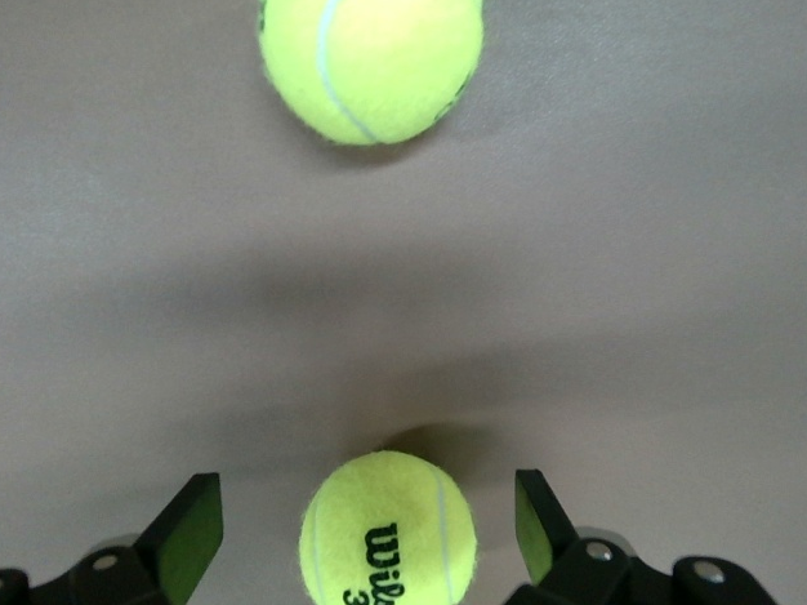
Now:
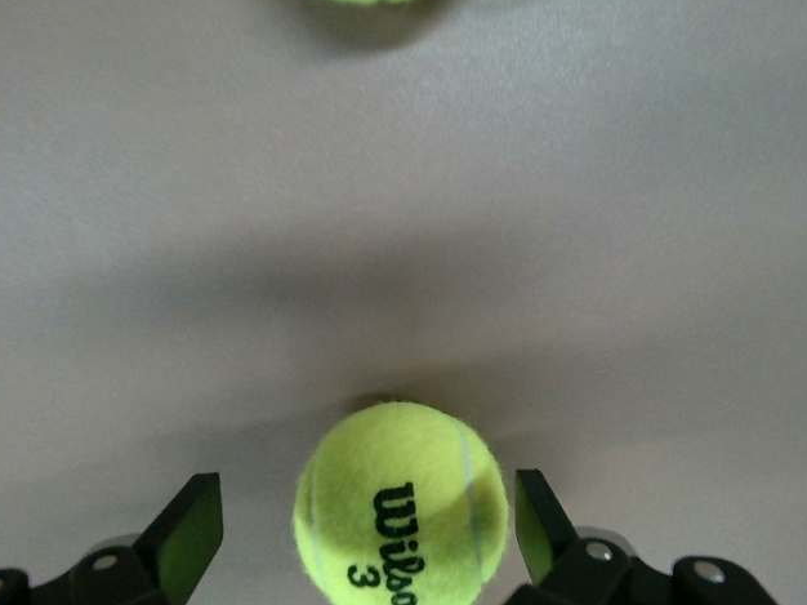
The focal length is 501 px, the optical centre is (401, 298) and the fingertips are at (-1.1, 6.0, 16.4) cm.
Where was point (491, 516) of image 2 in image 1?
[460, 550]
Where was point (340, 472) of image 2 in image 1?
[338, 514]
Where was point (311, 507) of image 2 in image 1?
[314, 541]
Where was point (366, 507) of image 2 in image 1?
[358, 544]
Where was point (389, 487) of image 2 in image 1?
[377, 527]
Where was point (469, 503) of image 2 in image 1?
[442, 540]
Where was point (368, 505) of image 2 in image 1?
[359, 541]
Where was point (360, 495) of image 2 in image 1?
[353, 534]
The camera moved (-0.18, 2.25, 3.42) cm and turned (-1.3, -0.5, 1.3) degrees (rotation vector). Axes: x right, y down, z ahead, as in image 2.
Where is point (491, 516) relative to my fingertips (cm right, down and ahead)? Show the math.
In image 1: (460, 550)
Lens distortion: small
With the camera's turn undone = (460, 550) rotated by (1.3, 0.5, -1.3) degrees = (469, 535)
Shift in x = 469 - 491 = -22 px
Pixels from centre = 469 - 401 = 68 px
Depth = (focal length × move right - pixels from centre × move ahead) / shift = (501 × (-0.18) - 68 × 3.42) / (-22) = (-90.18 - 232.56) / (-22) = -322.74 / (-22) = 14.7 cm
Right of the camera = (x - centre x) × depth / focal length = (491 - 401) × 14.7 / 501 = 2.6 cm
Down from the camera = (y - centre y) × depth / focal length = (516 - 298) × 14.7 / 501 = 6.4 cm
From the fingertips = (right, down, depth) - fingertips = (2.6, 6.4, 14.7) - (-1.1, 6.0, 16.4) = (3.7, 0.4, -1.7) cm
Between the fingers? maybe
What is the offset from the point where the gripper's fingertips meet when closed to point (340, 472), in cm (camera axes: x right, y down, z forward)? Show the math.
In image 1: (338, 514)
Lens distortion: small
With the camera's turn undone = (338, 514) rotated by (1.3, 0.5, -1.3) degrees = (348, 502)
Shift in y = 502 - 472 = 30 px
Pixels from centre = 502 - 298 = 204 px
Depth = (focal length × move down - pixels from centre × move ahead) / shift = (501 × 2.25 - 204 × 3.42) / 30 = (1127.25 - 697.68) / 30 = 429.57 / 30 = 14.3 cm
Right of the camera = (x - centre x) × depth / focal length = (340 - 401) × 14.3 / 501 = -1.7 cm
Down from the camera = (y - centre y) × depth / focal length = (472 - 298) × 14.3 / 501 = 5.0 cm
From the fingertips = (right, down, depth) - fingertips = (-1.7, 5.0, 14.3) - (-1.1, 6.0, 16.4) = (-0.6, -1.0, -2.1) cm
Between the fingers? maybe
